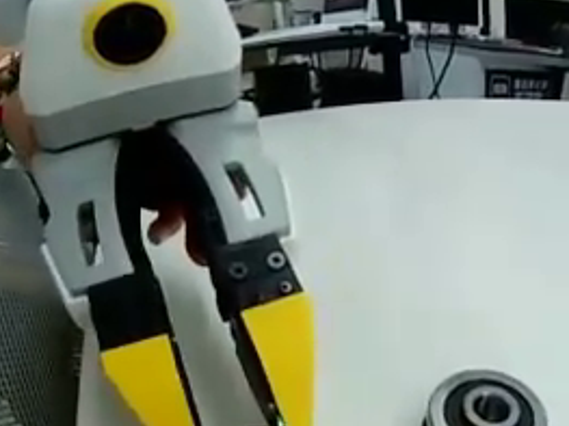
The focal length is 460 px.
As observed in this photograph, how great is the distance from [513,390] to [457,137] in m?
0.381

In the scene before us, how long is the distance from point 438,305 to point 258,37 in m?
0.612

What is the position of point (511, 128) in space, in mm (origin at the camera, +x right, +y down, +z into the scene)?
(276, -116, 513)

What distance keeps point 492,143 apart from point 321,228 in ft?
0.880

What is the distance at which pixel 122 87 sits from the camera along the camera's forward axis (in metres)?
0.142

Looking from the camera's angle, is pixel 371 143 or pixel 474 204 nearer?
pixel 474 204

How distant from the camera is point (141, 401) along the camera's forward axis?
4.31 inches

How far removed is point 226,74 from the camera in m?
0.158

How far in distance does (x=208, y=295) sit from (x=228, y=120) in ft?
0.331

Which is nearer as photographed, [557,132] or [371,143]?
[371,143]

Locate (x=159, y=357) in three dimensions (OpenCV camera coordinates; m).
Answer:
(-0.033, 0.038, 0.115)

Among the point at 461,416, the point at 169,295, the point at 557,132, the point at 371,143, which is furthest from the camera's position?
the point at 557,132

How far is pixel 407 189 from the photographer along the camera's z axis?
0.341 metres

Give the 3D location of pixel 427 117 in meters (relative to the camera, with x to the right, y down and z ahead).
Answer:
(0.178, -0.126, 0.557)

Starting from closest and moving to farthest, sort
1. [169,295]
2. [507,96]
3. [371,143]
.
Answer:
[169,295]
[371,143]
[507,96]

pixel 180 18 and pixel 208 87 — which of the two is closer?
pixel 180 18

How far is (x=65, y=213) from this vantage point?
0.461 feet

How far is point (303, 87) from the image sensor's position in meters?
3.496

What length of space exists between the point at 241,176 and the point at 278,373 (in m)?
0.069

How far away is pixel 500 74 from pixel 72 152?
216.1cm

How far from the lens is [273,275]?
13.4cm

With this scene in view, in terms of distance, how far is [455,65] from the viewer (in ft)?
6.553

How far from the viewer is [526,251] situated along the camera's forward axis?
24.6 cm
